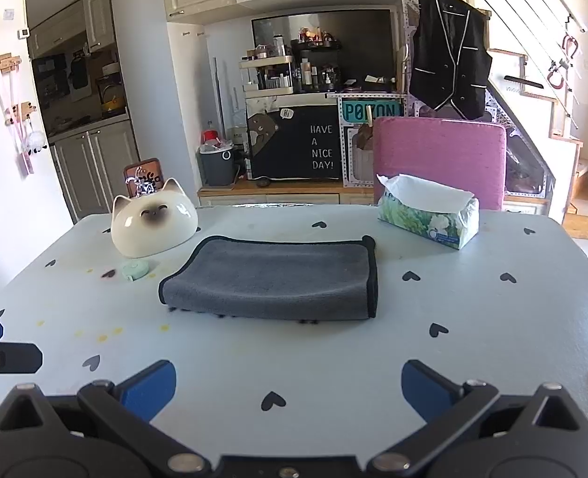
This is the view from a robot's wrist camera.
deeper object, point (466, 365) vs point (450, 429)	point (466, 365)
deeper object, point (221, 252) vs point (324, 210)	point (324, 210)
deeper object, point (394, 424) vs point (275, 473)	point (394, 424)
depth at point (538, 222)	596 mm
